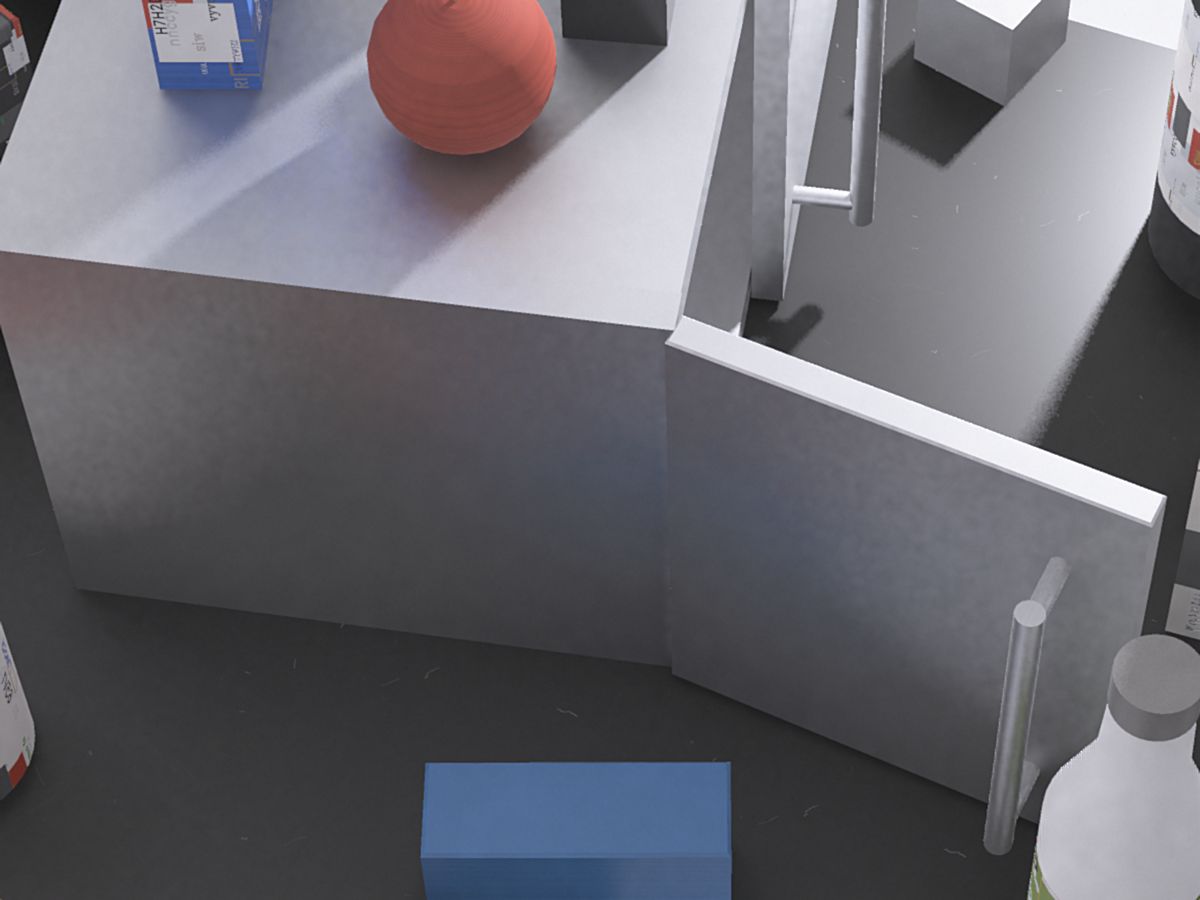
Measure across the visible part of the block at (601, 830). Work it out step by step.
Real span ≈ 11.5 cm
Edges: (422, 830), (730, 830)
Span in the image = 730 − 422 = 308 px
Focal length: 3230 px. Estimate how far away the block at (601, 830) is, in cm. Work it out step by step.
Depth = focal length × real span ÷ span in the image = 3230 × 11.5 ÷ 308 = 120.6 cm
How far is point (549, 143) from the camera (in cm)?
119.0
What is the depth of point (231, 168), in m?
1.187
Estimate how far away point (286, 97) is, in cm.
120.7
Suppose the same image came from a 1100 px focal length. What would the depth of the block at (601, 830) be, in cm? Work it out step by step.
Depth = focal length × real span ÷ span in the image = 1100 × 11.5 ÷ 308 = 41.1 cm
